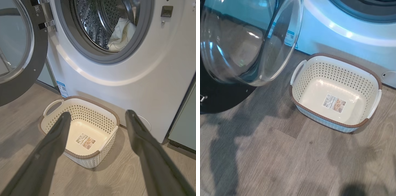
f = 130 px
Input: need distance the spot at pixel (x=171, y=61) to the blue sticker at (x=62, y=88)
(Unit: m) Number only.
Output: 0.587
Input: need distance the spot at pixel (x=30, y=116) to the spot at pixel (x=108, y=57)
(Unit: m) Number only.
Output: 0.592
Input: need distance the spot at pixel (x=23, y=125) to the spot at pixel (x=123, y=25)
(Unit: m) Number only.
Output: 0.700
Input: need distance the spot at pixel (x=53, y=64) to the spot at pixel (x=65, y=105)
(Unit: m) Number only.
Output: 0.218
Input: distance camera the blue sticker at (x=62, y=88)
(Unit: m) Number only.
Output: 0.764
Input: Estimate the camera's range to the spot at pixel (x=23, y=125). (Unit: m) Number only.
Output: 0.727
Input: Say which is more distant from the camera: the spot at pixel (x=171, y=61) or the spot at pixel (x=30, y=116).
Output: spot at pixel (x=30, y=116)
